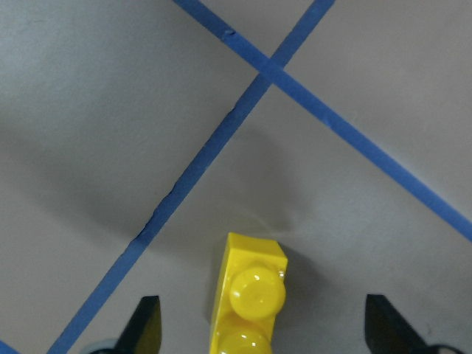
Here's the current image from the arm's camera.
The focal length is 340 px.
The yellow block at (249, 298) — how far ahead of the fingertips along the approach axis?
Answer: 0.6 cm
